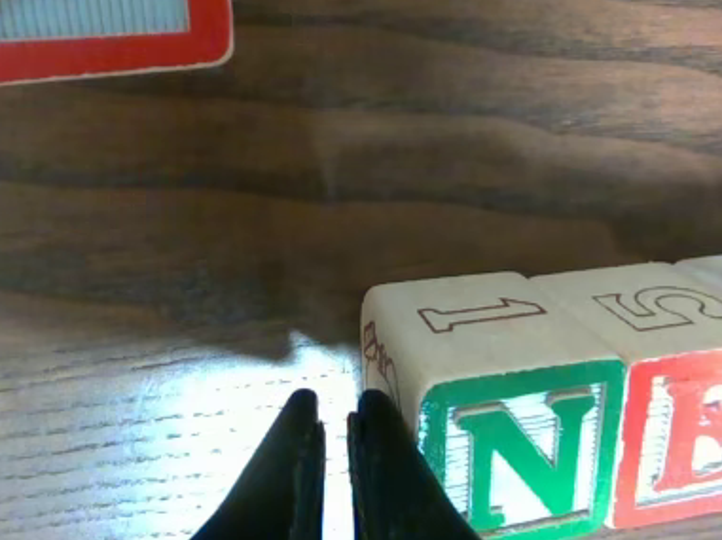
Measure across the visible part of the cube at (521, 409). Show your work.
Real size ≈ 3.1 cm
Edge pixels: (400, 409), (620, 409)
Size in the image = 620 - 400 = 220 px
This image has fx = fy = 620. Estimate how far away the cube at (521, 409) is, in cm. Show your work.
Depth = focal length · real size / size in the image = 620 · 3.1 / 220 = 8.7 cm
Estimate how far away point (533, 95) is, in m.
0.10
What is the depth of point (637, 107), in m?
0.11
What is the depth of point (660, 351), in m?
0.09
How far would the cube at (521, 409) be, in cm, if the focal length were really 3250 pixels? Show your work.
Depth = focal length · real size / size in the image = 3250 · 3.1 / 220 = 45.8 cm
